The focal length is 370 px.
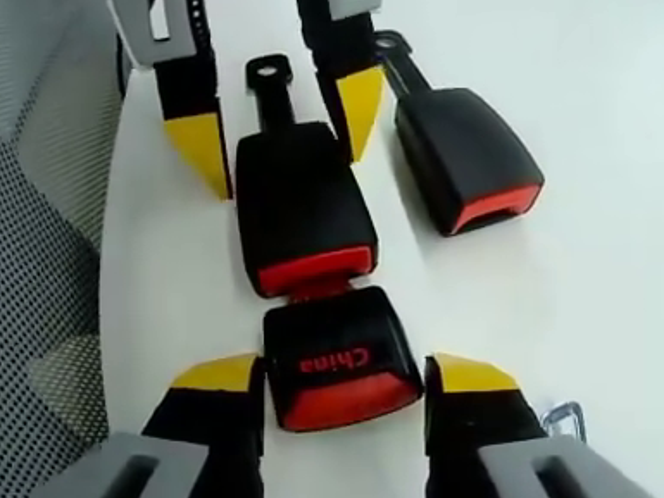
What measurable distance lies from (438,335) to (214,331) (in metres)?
0.097

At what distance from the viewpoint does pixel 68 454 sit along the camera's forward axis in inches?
5.02

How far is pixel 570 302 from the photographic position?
155mm

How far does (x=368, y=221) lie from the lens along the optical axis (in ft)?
0.464

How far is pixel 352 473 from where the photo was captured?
0.415 feet

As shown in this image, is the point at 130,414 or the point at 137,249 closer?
the point at 130,414

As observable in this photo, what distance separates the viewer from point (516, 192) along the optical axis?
143 millimetres

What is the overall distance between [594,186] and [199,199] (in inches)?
9.17

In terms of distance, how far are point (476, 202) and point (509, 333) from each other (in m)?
0.062

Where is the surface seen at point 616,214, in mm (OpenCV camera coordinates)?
(176, -16, 176)

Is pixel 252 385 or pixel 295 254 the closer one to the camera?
pixel 252 385

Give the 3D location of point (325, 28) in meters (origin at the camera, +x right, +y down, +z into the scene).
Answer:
(-0.002, -0.081, 0.118)

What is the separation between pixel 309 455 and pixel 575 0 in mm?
461

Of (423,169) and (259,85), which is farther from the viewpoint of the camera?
(259,85)

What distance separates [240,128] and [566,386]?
0.719 feet

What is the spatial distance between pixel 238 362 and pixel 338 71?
0.367 ft

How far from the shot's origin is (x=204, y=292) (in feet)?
0.522

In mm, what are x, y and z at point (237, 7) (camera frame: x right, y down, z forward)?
(-83, -205, 257)

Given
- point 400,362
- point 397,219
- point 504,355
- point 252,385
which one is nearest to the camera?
point 252,385

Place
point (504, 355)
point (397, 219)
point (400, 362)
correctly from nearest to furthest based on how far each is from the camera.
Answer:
point (400, 362)
point (504, 355)
point (397, 219)

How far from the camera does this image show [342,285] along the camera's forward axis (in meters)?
0.147

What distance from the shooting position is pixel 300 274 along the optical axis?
0.453 ft

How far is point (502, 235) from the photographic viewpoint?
17.2 centimetres
